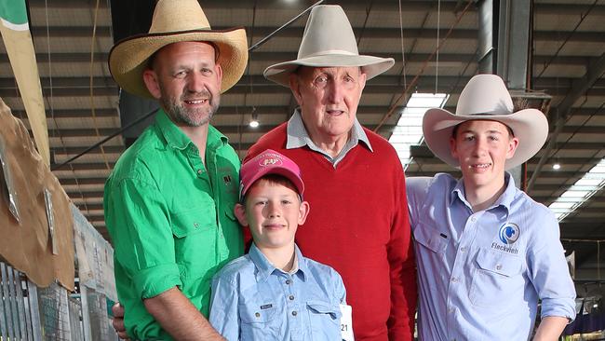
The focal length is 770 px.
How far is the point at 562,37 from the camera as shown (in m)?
13.3

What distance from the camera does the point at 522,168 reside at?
236 inches

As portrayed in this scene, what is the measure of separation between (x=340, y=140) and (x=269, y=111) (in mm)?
12847

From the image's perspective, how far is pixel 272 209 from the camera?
2.28 m

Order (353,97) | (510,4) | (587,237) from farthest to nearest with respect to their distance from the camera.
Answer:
(587,237) > (510,4) > (353,97)

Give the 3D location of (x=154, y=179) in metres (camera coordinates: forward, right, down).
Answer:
(2.09, -0.40, 0.02)

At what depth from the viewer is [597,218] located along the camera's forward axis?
963 inches

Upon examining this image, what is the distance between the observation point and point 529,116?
2.90m

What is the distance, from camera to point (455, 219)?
2.81 m

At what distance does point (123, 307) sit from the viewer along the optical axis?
2283 mm

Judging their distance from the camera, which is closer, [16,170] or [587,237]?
[16,170]

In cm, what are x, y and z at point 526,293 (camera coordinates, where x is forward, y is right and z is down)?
(272, 79, 43)

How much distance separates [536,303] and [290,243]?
1.00 meters

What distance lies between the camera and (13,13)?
3.02 m

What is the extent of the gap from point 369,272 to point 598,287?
18767 mm

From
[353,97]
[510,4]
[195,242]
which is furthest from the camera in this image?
[510,4]

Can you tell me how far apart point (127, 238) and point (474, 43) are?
1173 cm

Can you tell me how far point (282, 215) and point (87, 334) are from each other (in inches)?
93.4

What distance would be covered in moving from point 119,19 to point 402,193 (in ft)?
11.8

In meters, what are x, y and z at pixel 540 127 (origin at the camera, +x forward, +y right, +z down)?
(2.99, 0.92, -0.17)

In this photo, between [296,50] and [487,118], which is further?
[296,50]

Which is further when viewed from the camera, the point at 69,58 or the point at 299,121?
the point at 69,58

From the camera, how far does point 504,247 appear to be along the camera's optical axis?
2689mm
